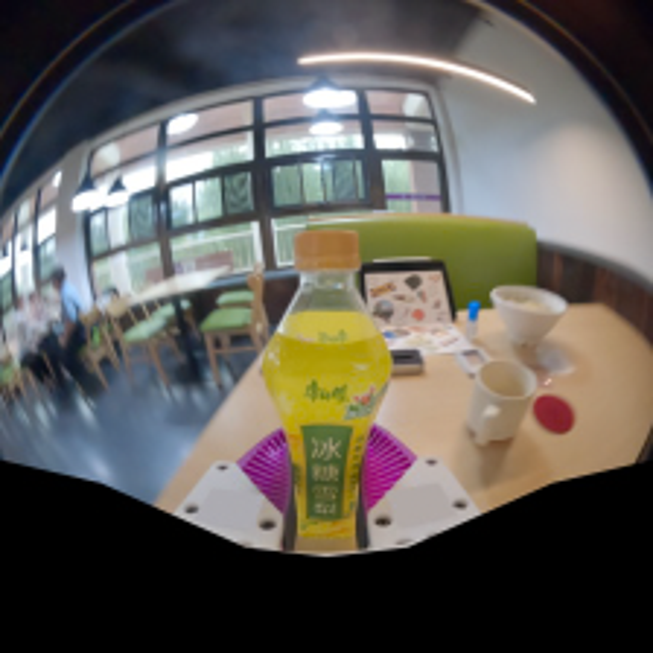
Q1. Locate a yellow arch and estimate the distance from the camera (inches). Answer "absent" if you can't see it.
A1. absent

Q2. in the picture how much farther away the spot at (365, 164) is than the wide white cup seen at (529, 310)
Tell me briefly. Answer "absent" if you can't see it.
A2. 90.5 inches, approximately.

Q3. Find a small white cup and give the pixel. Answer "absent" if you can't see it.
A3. (502, 389)

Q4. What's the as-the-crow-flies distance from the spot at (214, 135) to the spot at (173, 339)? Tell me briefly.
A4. Close to 100.0 inches.

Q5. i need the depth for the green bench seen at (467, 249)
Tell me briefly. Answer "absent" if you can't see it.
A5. Somewhere near 43.4 inches.

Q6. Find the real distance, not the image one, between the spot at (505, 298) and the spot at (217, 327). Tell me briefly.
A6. My estimate is 67.9 inches.

